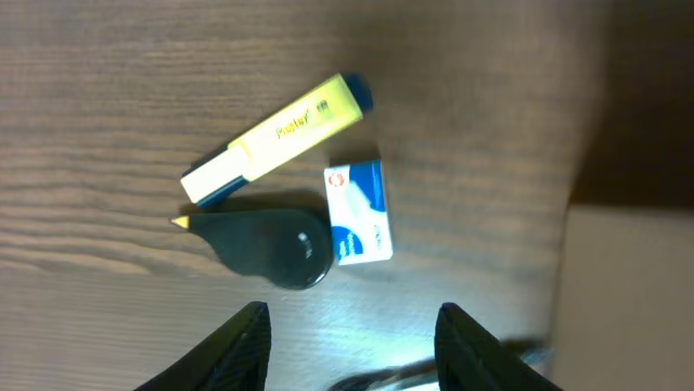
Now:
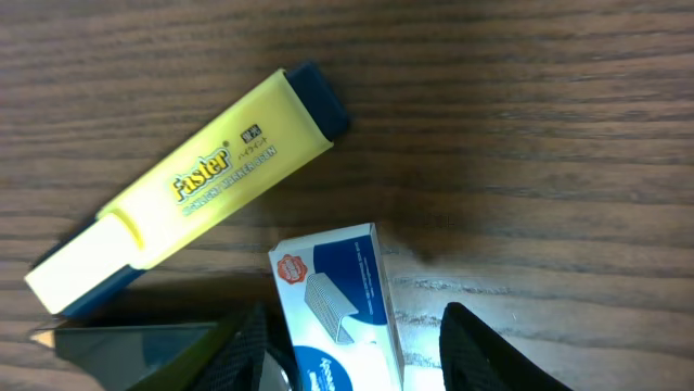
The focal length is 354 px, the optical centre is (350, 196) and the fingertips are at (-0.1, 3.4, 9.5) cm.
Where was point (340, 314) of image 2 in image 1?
[362, 204]
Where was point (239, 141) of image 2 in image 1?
[314, 109]
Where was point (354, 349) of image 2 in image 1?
[367, 225]
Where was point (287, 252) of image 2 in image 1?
[334, 171]
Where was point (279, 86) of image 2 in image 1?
[338, 81]
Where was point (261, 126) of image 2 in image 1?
[328, 102]
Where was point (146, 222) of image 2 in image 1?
[257, 150]
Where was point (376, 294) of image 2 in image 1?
[381, 195]
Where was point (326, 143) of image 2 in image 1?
[360, 115]
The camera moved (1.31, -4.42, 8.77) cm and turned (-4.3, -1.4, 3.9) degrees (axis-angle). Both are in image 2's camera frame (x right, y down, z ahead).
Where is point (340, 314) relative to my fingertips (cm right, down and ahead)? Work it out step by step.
Same point in image 1: (362, 204)
Lens distortion: small
Corrected for the turn = (362, 204) rotated by (4.3, 1.4, -3.9) degrees = (370, 176)
Parallax in y = 176 - 314 = -138 px
Pixels from centre = 176 - 196 = -20 px
Depth = (focal length × move down - pixels from centre × move ahead) / parallax = (354 × (-4.42) - (-20) × 8.77) / (-138) = (-1564.68 - (-175.4)) / (-138) = -1389.28 / (-138) = 10.1 cm
Right of the camera = (x - centre x) × depth / focal length = (340 - 350) × 10.1 / 354 = -0.3 cm
Down from the camera = (y - centre y) × depth / focal length = (314 - 196) × 10.1 / 354 = 3.4 cm
Offset = (right, down, depth) - fingertips = (-0.3, 3.4, 10.1) - (-0.1, 3.4, 9.5) = (-0.2, 0.0, 0.6) cm
Would closing now pinch that exact spot? yes
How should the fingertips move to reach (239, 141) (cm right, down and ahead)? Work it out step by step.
Same point in image 1: (314, 109)
Lens distortion: small
Corrected for the turn = (314, 109) rotated by (4.3, 1.4, -3.9) degrees = (315, 83)
Parallax in x = 315 - 239 = 76 px
Pixels from centre = 315 - 350 = -35 px
Depth = (focal length × move right - pixels from centre × move ahead) / parallax = (354 × 1.31 - (-35) × 8.77) / 76 = (463.74 - (-306.95)) / 76 = 770.69 / 76 = 10.1 cm
Right of the camera = (x - centre x) × depth / focal length = (239 - 350) × 10.1 / 354 = -3.2 cm
Down from the camera = (y - centre y) × depth / focal length = (141 - 196) × 10.1 / 354 = -1.6 cm
Offset = (right, down, depth) - fingertips = (-3.2, -1.6, 10.1) - (-0.1, 3.4, 9.5) = (-3.1, -5.0, 0.6) cm
Would closing now pinch that exact spot? no
